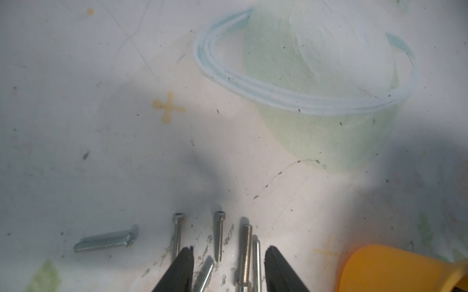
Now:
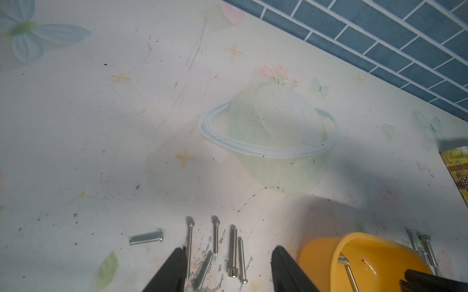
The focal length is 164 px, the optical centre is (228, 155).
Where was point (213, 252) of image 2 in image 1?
[214, 258]
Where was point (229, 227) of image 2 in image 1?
[239, 221]
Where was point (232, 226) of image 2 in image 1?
[244, 220]
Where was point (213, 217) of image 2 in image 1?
[215, 207]
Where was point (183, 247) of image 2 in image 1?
[167, 252]
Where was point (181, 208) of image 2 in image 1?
[163, 192]
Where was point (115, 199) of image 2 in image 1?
[45, 176]
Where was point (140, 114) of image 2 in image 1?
[80, 19]
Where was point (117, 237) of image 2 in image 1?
[55, 239]
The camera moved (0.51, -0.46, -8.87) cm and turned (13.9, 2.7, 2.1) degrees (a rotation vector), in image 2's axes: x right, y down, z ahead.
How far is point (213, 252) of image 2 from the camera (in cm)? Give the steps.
In image 1: (214, 258)
Lens distortion: small, but non-square pixels can throw off triangulation
Depth by eye ~ 19.3 cm
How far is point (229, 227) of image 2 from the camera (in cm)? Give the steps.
In image 1: (239, 221)
Lens distortion: small, but non-square pixels can throw off triangulation
Depth by eye ~ 20.7 cm
